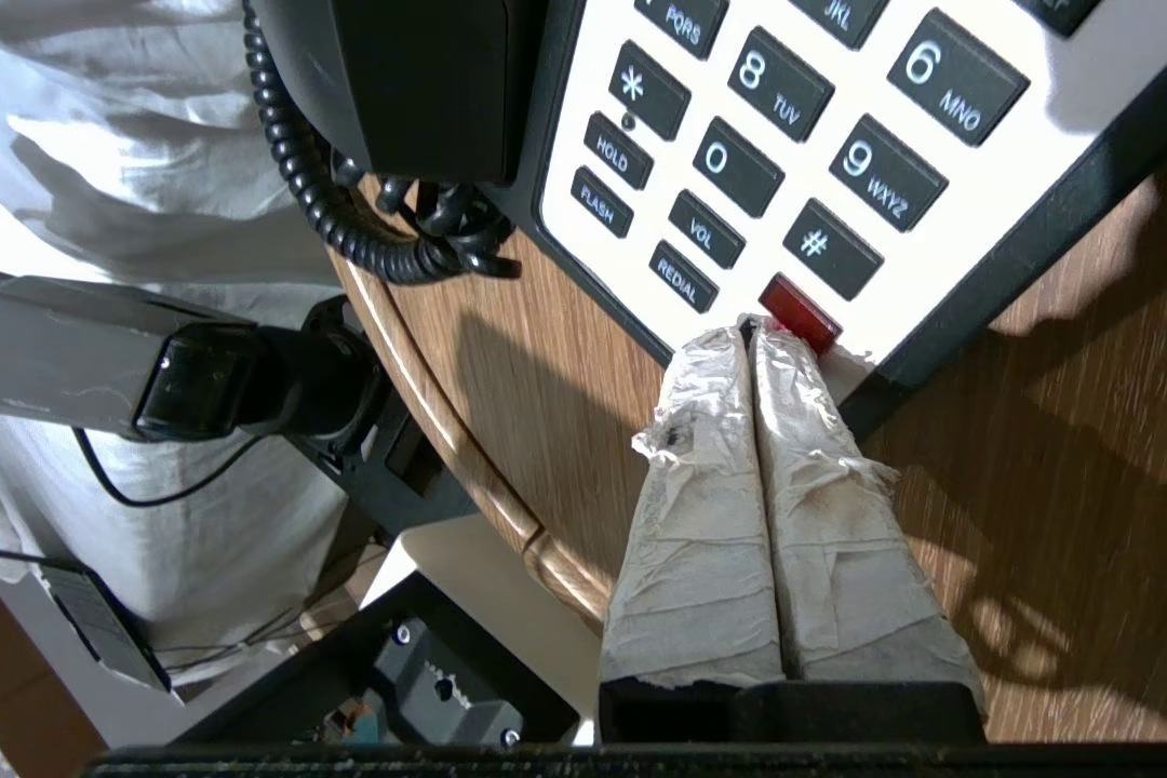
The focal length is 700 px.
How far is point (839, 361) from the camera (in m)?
0.11
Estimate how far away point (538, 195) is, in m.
0.15
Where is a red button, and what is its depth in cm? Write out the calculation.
Pixel: (786, 304)
Edge pixels: (767, 285), (831, 345)
Size in pixels = sqrt((831 - 767)^2 + (345 - 285)^2) = 88 px
Real size: about 1.4 cm
Distance from the camera = focal length * real size / size in pixels = 700 * 1.4 / 88 = 11.1 cm
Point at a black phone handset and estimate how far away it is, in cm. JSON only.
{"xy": [459, 225], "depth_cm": 16.4}
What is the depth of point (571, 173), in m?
0.14
